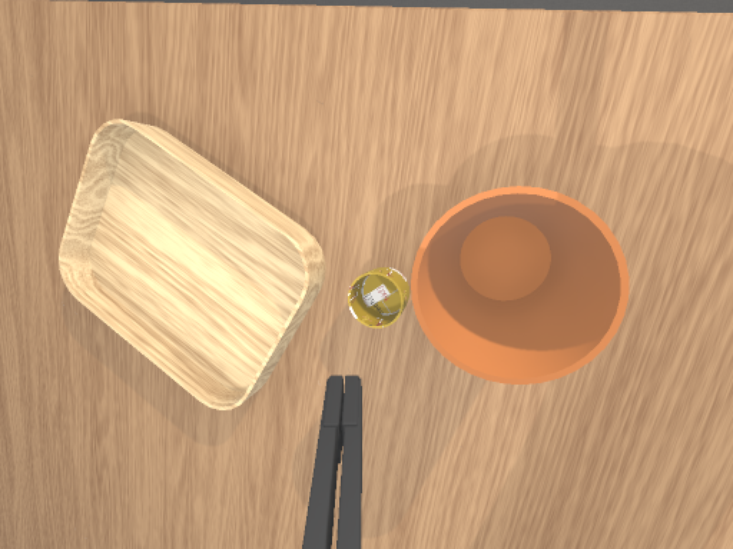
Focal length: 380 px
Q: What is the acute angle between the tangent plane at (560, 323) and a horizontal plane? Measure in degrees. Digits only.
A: 82
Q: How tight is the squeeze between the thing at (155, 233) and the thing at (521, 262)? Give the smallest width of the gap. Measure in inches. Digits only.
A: 4
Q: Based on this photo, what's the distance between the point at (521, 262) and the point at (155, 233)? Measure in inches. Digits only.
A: 12
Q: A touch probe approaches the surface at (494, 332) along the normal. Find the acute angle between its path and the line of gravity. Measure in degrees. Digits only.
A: 82
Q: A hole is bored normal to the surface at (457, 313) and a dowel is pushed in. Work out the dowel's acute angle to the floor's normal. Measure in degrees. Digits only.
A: 82
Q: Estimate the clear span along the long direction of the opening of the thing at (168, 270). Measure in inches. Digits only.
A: 8
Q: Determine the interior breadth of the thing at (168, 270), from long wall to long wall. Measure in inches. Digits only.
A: 7
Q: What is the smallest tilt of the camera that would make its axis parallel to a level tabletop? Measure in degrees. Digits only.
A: 69
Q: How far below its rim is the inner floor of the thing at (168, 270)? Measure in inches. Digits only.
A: 1
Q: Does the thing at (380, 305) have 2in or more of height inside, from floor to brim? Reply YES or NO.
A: NO
